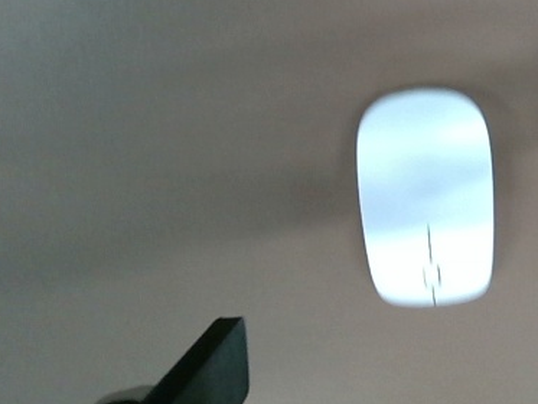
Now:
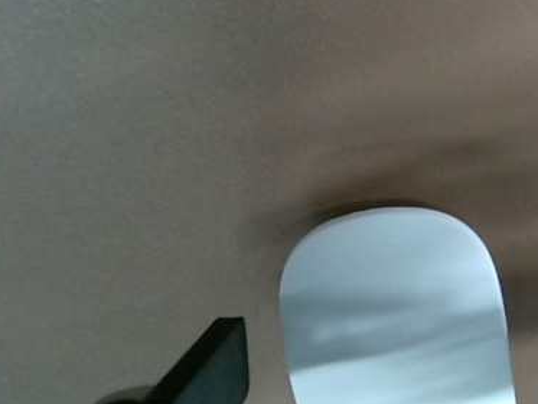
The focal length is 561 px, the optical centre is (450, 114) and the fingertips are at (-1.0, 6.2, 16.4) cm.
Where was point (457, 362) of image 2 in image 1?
[461, 191]
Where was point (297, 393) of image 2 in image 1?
[362, 211]
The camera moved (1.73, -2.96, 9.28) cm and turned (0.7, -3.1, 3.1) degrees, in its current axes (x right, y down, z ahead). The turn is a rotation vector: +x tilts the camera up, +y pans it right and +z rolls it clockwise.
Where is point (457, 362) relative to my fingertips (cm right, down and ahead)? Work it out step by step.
In image 1: (461, 191)
Lens distortion: small
Corrected for the turn = (461, 191) rotated by (-0.7, 3.1, -3.1) degrees = (496, 197)
Shift in y = 197 − 362 = -165 px
Pixels from centre = 197 − 114 = 83 px
Depth = (focal length × move down − pixels from centre × move ahead) / shift = (561 × (-2.96) − 83 × 9.28) / (-165) = (-1660.56 − 770.24) / (-165) = -2430.8 / (-165) = 14.7 cm
Right of the camera = (x − centre x) × depth / focal length = (457 − 450) × 14.7 / 561 = 0.2 cm
Down from the camera = (y − centre y) × depth / focal length = (362 − 114) × 14.7 / 561 = 6.5 cm
Offset = (right, down, depth) − fingertips = (0.2, 6.5, 14.7) − (-1.0, 6.2, 16.4) = (1.2, 0.3, -1.7) cm
If I closed now, would that point be between the fingertips? yes
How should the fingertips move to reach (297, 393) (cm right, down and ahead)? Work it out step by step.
In image 1: (362, 211)
Lens distortion: small
Corrected for the turn = (362, 211) rotated by (-0.7, 3.1, -3.1) degrees = (398, 221)
Shift in y = 221 − 393 = -172 px
Pixels from centre = 221 − 114 = 107 px
Depth = (focal length × move down − pixels from centre × move ahead) / shift = (561 × (-2.96) − 107 × 9.28) / (-172) = (-1660.56 − 992.96) / (-172) = -2653.52 / (-172) = 15.4 cm
Right of the camera = (x − centre x) × depth / focal length = (297 − 450) × 15.4 / 561 = -4.2 cm
Down from the camera = (y − centre y) × depth / focal length = (393 − 114) × 15.4 / 561 = 7.7 cm
Offset = (right, down, depth) − fingertips = (-4.2, 7.7, 15.4) − (-1.0, 6.2, 16.4) = (-3.2, 1.5, -1.0) cm
If I closed now, would that point be between the fingertips? maybe
